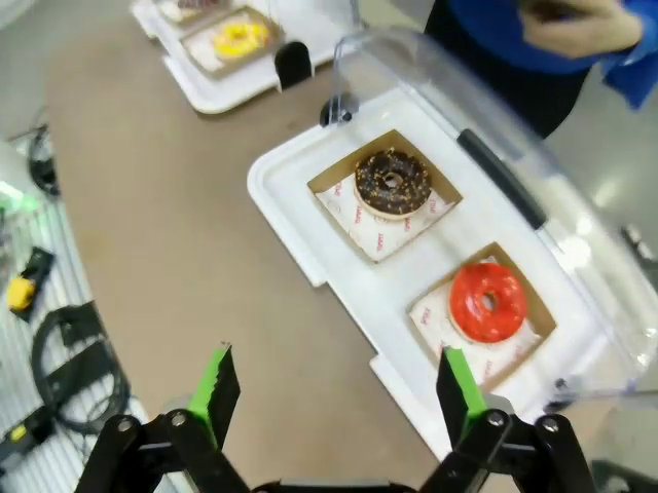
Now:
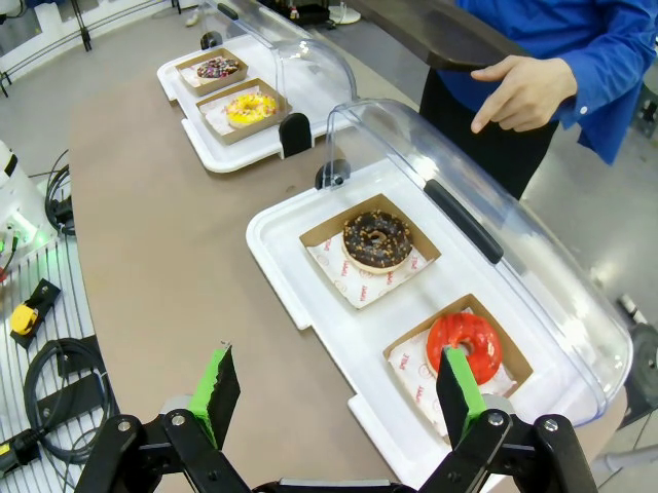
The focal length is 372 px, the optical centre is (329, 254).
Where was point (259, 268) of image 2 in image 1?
[264, 219]
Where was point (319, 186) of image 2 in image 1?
[324, 123]
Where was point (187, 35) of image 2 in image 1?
out of view
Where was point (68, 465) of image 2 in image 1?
[85, 437]
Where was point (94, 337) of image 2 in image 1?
[94, 303]
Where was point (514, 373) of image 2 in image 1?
[538, 326]
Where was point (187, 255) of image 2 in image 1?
[184, 210]
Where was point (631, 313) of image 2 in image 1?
[635, 244]
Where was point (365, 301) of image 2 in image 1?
[383, 251]
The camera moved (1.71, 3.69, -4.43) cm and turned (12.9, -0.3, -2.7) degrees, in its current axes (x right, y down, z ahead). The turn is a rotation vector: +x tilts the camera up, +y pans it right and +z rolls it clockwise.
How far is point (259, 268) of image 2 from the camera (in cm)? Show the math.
Match in image 1: (264, 219)
Lens distortion: small
With the camera's turn undone = (264, 219) rotated by (-12.9, 0.3, 2.7) degrees = (266, 300)
Parallax in y = 300 − 268 = 32 px
Pixels from centre = 300 − 254 = 46 px
Depth = (focal length × move down − pixels from centre × move ahead) / parallax = (372 × 3.69 − 46 × (-4.43)) / 32 = (1372.68 − (-203.78)) / 32 = 1576.46 / 32 = 49.3 cm
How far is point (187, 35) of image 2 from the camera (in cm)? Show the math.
Match in image 1: out of view, so can't triangulate
Depth ≈ 266.5 cm
